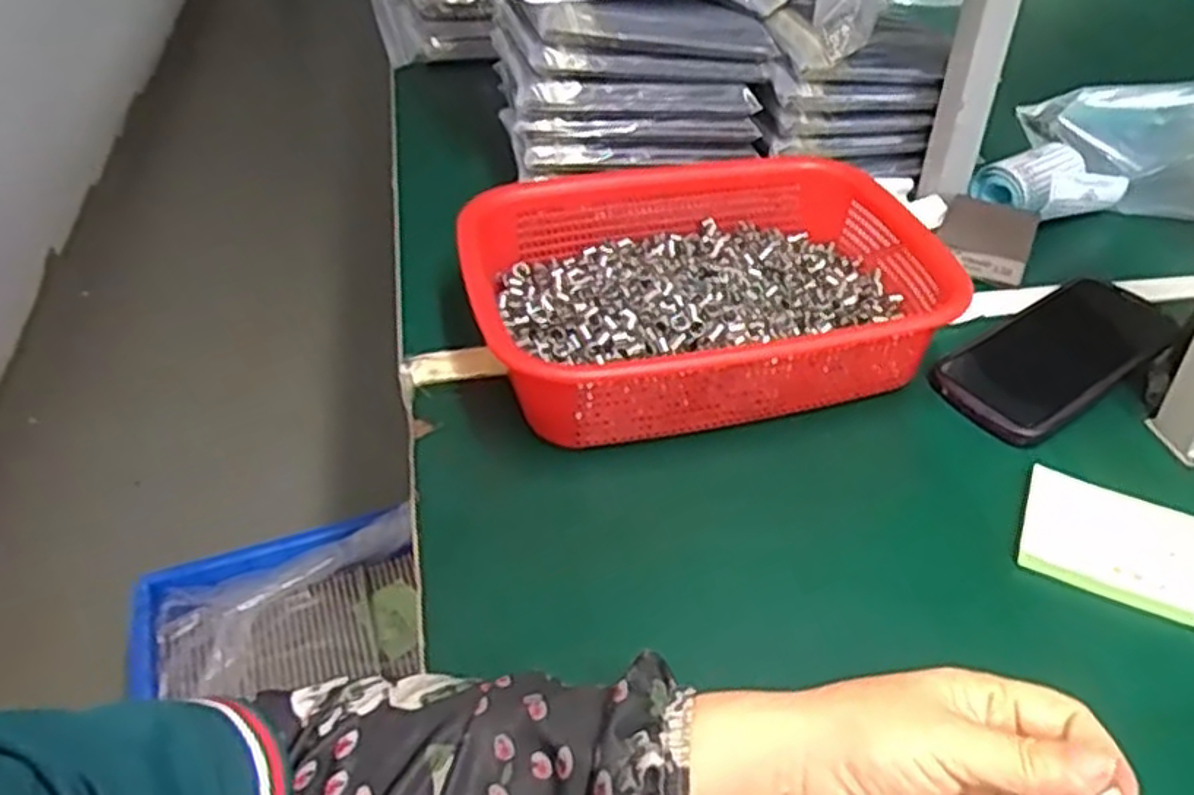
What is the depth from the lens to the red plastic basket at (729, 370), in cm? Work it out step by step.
Edge pixels: (478, 329), (958, 261)
True size across the view ≈ 30.5 cm
Size in the image = √((958 − 478)² + (329 − 261)²) = 485 px
Focal length ≈ 900 px
Distance = focal length × true size ÷ size in the image = 900 × 30.5 ÷ 485 = 56.6 cm
